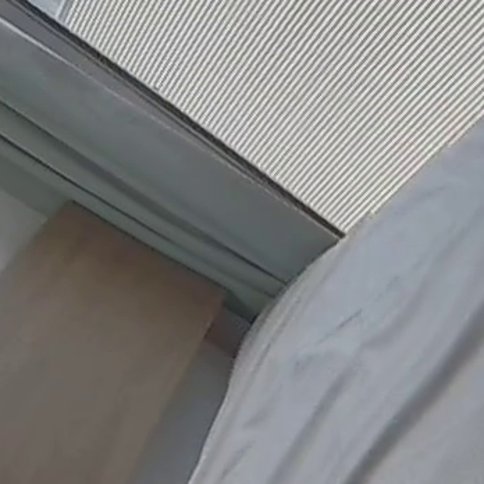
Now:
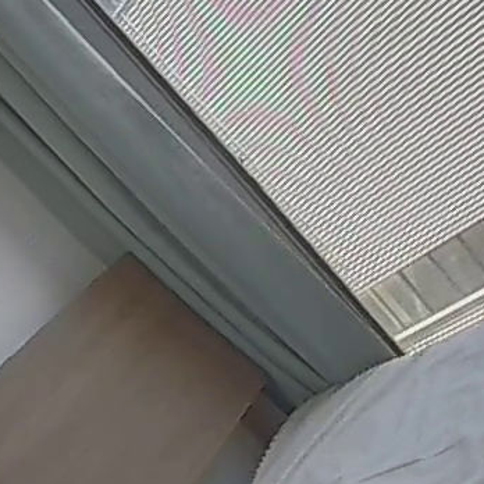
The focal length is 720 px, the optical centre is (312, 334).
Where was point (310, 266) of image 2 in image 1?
[240, 170]
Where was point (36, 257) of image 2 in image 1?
out of view
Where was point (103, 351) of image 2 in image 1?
[56, 295]
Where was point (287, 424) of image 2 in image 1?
[251, 330]
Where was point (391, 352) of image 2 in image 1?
[336, 237]
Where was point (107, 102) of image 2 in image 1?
[13, 56]
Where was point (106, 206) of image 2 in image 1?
[36, 158]
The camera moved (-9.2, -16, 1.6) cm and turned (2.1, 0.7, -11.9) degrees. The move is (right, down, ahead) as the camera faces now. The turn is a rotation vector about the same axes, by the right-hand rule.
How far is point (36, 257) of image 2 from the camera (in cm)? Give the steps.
Match in image 1: out of view, so can't triangulate
Estimated depth ≈ 138.5 cm
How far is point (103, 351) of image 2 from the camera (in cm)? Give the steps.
Match in image 1: (56, 295)
Lens distortion: too large to triangulate
Estimated depth ≈ 130.6 cm
